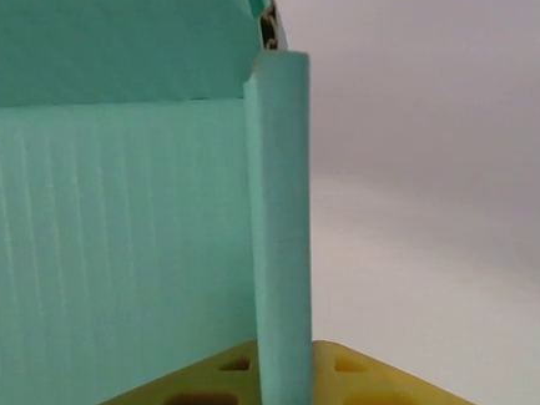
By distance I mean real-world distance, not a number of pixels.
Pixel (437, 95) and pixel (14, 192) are 28.7 centimeters apart.
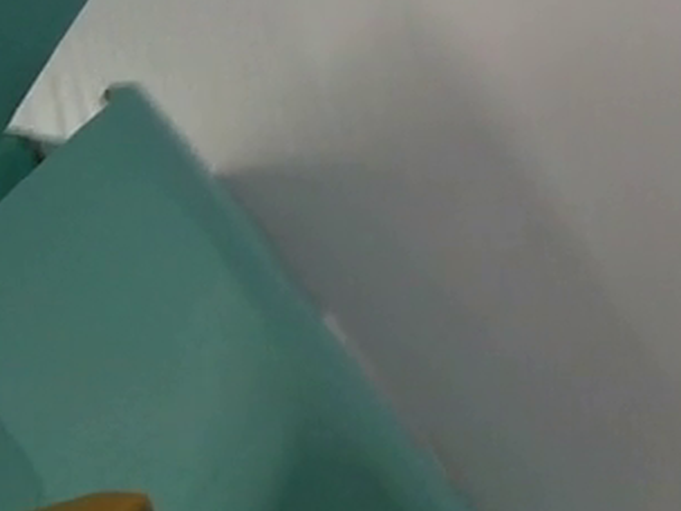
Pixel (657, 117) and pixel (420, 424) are 6.5 centimeters apart.
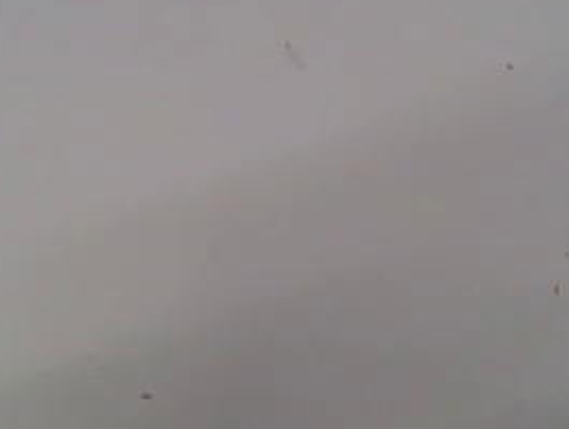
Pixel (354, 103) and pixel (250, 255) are 5.9 centimeters apart.
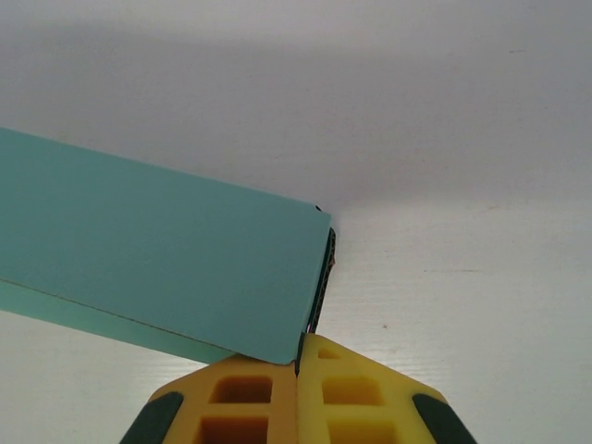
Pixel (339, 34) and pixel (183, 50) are 8.6 centimeters apart.
